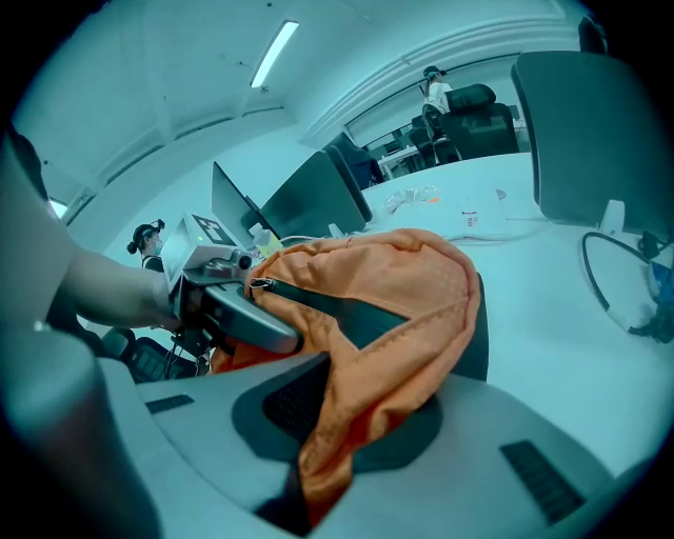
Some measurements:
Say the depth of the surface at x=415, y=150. about 1892 mm
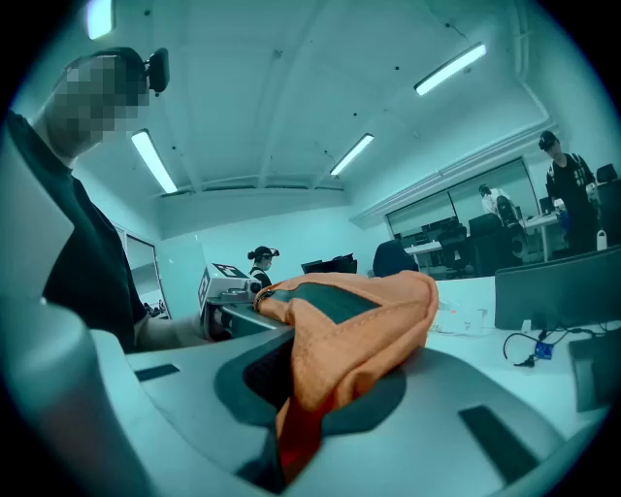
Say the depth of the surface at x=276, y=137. about 2004 mm
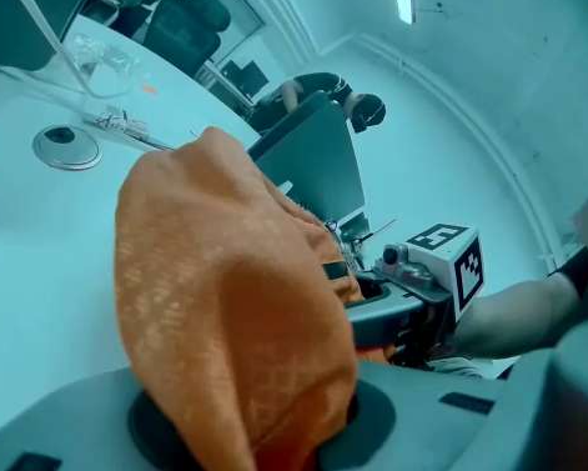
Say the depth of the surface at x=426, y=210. about 1995 mm
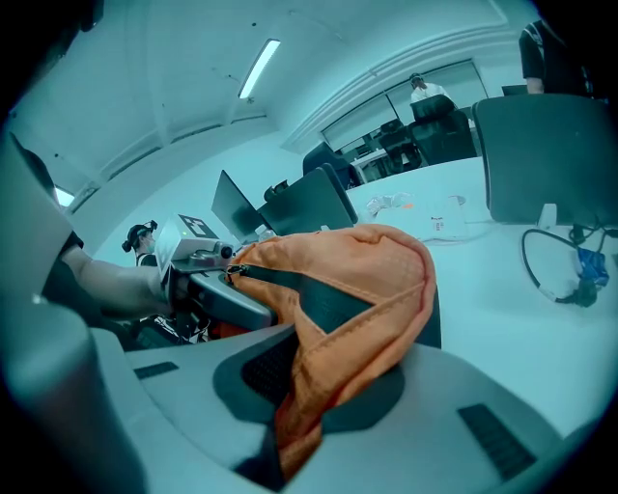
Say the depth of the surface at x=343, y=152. about 3102 mm
